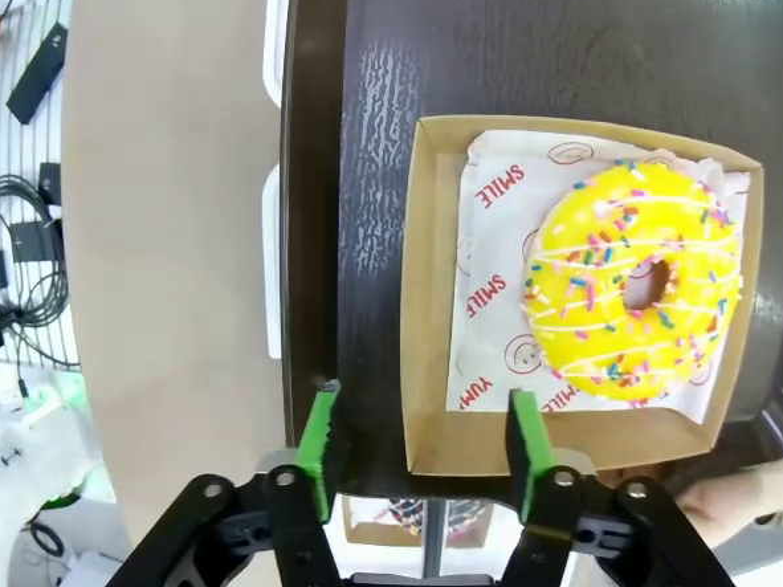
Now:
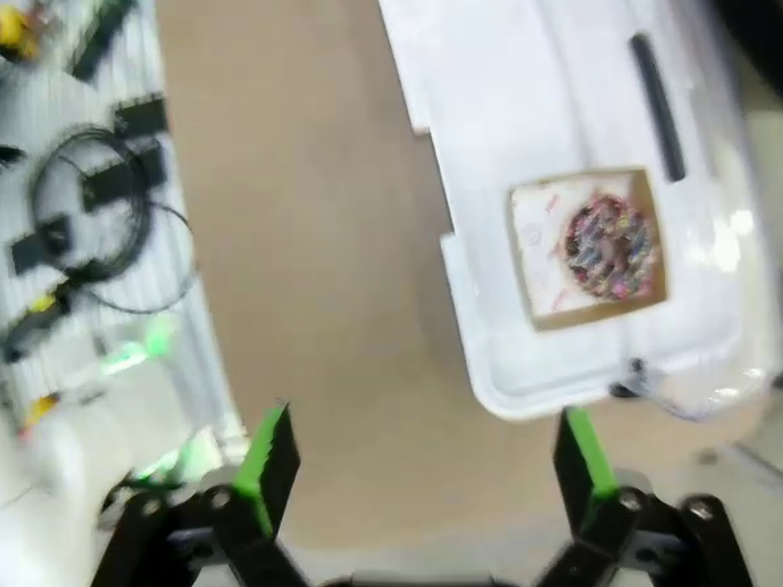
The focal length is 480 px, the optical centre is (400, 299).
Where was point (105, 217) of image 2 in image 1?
[32, 268]
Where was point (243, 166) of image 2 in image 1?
[123, 325]
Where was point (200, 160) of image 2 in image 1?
[90, 305]
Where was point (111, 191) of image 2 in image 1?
[37, 247]
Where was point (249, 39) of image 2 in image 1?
[138, 192]
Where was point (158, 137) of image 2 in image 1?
hidden
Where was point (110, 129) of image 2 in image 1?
[40, 188]
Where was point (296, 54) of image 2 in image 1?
[177, 227]
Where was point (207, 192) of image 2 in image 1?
[94, 336]
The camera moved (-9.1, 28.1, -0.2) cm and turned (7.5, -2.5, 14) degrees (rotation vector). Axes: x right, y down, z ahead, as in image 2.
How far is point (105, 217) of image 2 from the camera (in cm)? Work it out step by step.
Same point in image 1: (32, 268)
Lens distortion: too large to triangulate
Depth by eye ≈ 58.9 cm
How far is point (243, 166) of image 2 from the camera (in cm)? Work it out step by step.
Same point in image 1: (123, 325)
Lens distortion: too large to triangulate
Depth by eye ≈ 44.3 cm
